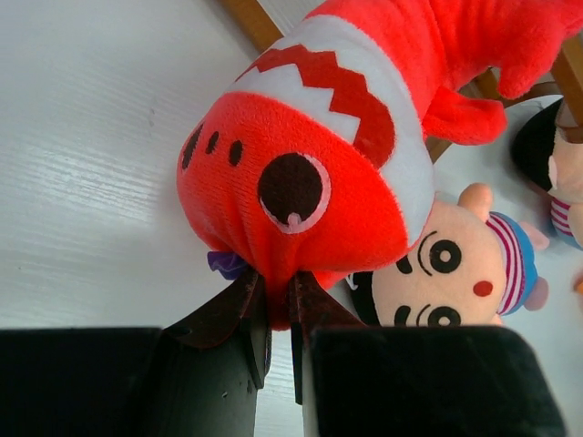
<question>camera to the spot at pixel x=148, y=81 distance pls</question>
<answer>Its depth is about 23.5 cm.</answer>
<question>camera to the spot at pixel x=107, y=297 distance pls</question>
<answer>Its depth is about 22.4 cm.</answer>
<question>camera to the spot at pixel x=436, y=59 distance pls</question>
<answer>Its depth is about 15.6 cm.</answer>
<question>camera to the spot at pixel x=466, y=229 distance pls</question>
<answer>Its depth is about 23.9 cm.</answer>
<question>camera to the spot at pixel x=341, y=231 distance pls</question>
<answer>Its depth is about 11.4 cm.</answer>
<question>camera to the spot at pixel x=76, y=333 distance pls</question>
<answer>Its depth is about 3.4 cm.</answer>
